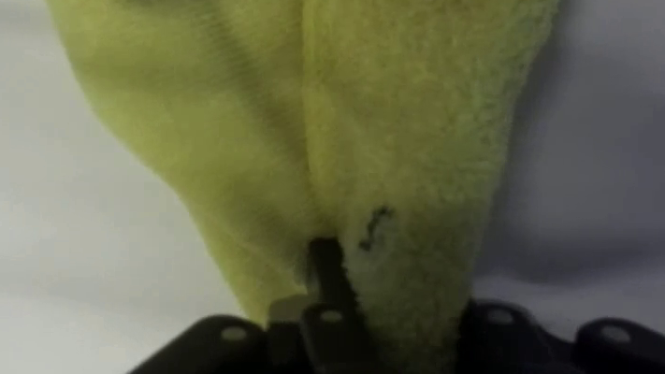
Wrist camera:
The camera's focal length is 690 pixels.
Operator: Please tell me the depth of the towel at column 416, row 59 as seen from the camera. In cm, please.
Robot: The towel at column 416, row 59 is at a depth of 14.5 cm.
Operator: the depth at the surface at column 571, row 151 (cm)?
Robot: The z-distance from the camera to the surface at column 571, row 151 is 17.1 cm.
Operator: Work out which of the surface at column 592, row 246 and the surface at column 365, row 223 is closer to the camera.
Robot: Of the surface at column 592, row 246 and the surface at column 365, row 223, the lower depth value goes to the surface at column 365, row 223.
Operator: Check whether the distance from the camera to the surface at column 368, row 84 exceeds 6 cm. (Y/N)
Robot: Y
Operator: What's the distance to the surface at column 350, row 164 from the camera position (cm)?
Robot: As far as I can tell, the surface at column 350, row 164 is 15.1 cm from the camera.
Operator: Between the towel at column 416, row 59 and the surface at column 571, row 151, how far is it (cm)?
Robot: The surface at column 571, row 151 and the towel at column 416, row 59 sit about 5.0 cm from each other.
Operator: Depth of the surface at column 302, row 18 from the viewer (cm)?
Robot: The surface at column 302, row 18 is at a depth of 15.3 cm.
